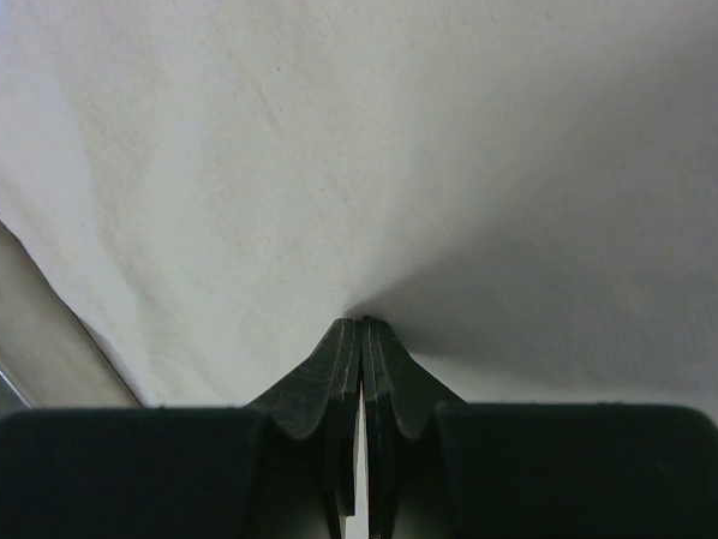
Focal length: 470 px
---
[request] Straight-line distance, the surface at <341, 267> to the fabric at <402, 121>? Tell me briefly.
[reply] It comes to 49 millimeters.
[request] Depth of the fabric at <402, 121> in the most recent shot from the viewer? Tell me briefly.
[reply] Approximately 106 millimeters.
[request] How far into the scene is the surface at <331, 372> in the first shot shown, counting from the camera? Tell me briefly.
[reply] It's 95 millimeters away.
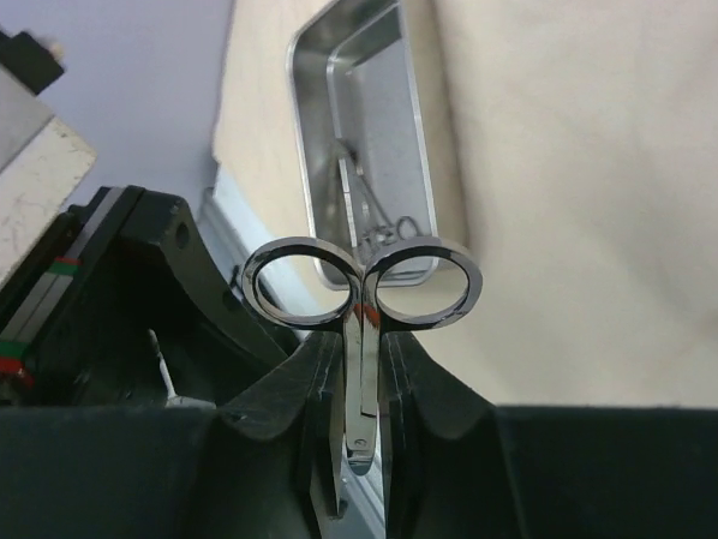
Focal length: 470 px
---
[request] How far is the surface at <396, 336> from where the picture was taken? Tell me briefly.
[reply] Around 120 millimeters.
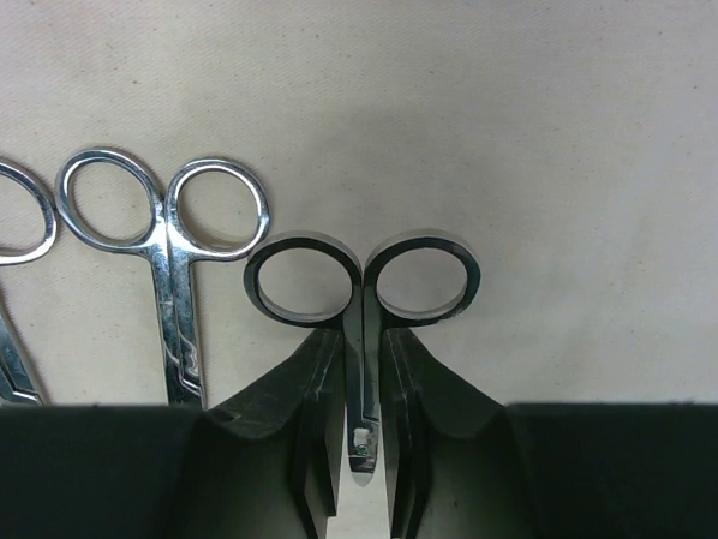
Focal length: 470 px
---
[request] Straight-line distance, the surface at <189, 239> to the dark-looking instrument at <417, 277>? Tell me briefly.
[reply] About 66 millimeters, straight-line.
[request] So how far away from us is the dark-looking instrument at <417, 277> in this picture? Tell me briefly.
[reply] I'd estimate 143 millimeters.
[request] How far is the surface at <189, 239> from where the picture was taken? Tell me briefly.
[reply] I'd estimate 127 millimeters.
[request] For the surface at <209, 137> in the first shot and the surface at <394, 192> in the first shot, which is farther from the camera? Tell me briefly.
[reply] The surface at <209, 137> in the first shot, I'd say.
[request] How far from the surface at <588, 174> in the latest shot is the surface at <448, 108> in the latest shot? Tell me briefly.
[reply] They're about 47 millimeters apart.
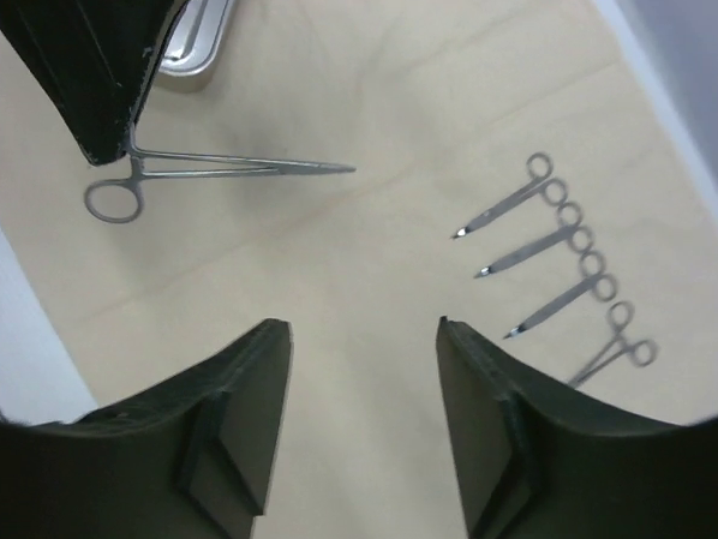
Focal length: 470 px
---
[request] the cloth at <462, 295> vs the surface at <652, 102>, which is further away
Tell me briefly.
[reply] The surface at <652, 102> is further away.
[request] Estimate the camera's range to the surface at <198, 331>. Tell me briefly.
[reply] Its depth is about 379 millimeters.
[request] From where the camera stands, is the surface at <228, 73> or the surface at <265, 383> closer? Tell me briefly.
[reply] That would be the surface at <265, 383>.
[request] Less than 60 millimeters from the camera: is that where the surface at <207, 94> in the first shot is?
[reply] Nope
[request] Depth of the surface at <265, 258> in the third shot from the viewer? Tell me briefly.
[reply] Somewhere near 130 millimeters.
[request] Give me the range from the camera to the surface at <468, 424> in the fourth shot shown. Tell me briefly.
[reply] Approximately 103 millimeters.
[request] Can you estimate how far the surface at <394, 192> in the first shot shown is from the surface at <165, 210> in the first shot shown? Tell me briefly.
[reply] I'd say 96 millimeters.
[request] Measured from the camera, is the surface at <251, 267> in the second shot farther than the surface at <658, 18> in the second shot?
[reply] Nope
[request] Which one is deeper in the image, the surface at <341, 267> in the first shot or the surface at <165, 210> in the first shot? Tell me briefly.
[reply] The more distant is the surface at <165, 210> in the first shot.
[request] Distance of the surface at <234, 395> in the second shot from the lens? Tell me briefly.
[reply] That's 184 millimeters.
